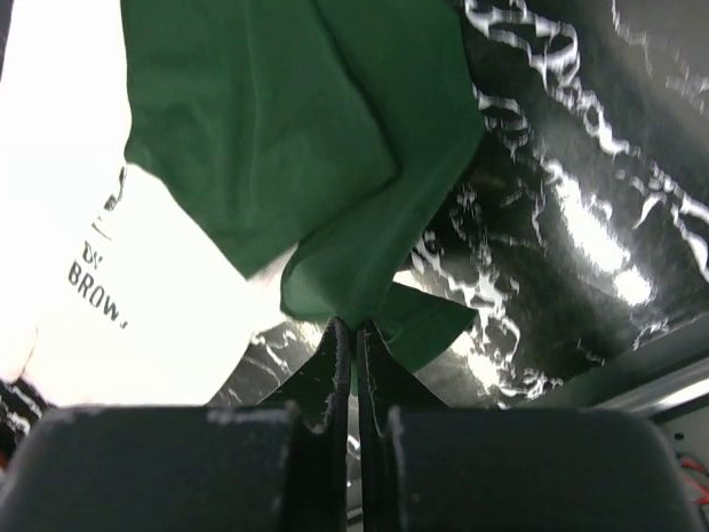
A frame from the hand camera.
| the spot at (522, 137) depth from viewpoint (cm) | 28.5 |
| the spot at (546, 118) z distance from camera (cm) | 27.6 |
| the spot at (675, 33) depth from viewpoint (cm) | 24.2 |
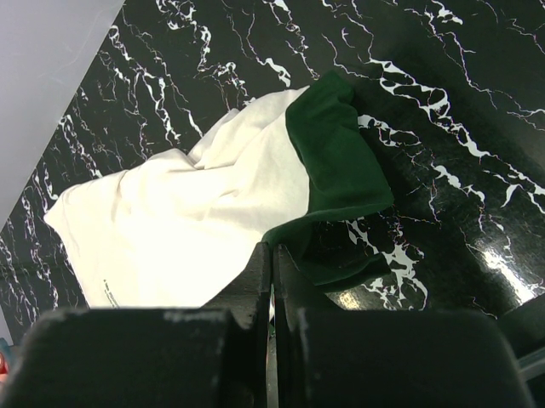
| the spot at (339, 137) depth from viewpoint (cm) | 35.2 |
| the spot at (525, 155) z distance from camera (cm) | 29.1 |
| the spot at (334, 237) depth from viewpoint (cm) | 38.1 |
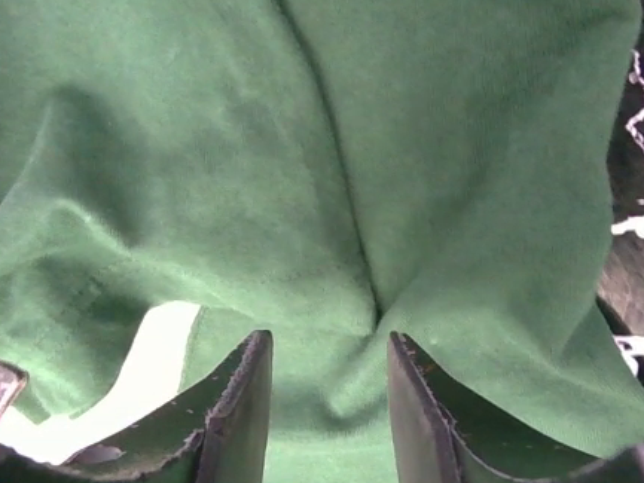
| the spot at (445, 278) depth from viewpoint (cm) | 14.9 |
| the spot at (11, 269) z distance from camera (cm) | 16.1 |
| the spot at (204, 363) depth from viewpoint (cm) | 20.9 |
